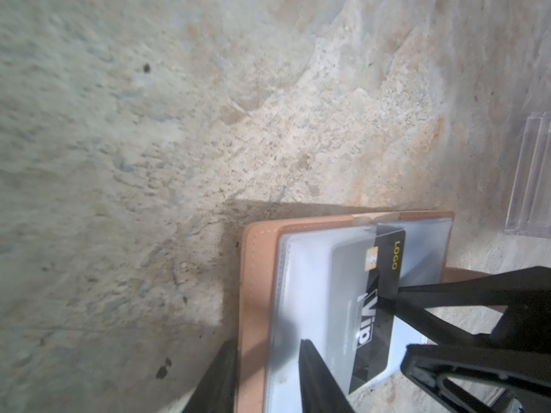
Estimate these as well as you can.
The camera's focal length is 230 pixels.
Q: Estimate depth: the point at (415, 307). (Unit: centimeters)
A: 13.1 cm
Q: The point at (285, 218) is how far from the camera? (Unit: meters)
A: 0.094 m
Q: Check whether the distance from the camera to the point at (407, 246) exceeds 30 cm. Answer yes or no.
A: No
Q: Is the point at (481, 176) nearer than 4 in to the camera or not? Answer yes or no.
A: No
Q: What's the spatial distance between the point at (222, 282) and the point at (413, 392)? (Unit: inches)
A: 8.1 in
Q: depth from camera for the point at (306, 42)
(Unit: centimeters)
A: 8.8 cm
